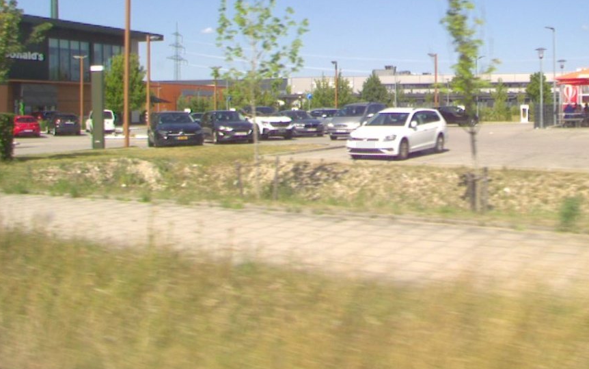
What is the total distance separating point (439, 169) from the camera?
17.3 meters

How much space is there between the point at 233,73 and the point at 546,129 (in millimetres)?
23496

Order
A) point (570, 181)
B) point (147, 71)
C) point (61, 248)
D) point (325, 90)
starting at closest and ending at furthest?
point (61, 248)
point (570, 181)
point (147, 71)
point (325, 90)

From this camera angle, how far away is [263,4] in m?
14.7

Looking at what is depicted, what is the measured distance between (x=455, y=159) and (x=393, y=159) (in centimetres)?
186

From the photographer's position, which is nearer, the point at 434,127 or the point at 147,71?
the point at 434,127

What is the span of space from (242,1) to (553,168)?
28.4 feet

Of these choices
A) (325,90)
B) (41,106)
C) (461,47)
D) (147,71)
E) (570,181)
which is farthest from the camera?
(325,90)

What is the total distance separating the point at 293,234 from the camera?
319 inches

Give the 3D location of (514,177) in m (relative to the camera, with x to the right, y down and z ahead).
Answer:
(5.24, -0.13, 15.54)

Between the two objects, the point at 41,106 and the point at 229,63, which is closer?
the point at 229,63

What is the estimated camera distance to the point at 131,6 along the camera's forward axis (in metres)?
26.5

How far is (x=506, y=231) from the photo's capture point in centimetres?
767

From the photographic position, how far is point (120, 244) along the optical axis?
7960mm

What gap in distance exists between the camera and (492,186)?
15.5 meters

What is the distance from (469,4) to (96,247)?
770cm

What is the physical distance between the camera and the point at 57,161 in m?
19.7

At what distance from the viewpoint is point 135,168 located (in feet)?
62.8

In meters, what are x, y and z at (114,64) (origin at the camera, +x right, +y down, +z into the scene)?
(-10.71, -7.04, 41.60)

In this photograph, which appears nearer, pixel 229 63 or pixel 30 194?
pixel 30 194

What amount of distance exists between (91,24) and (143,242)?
61.9 meters

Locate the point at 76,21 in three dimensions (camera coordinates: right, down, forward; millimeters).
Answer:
(-19688, -14339, 63167)

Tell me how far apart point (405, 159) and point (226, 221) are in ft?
37.5
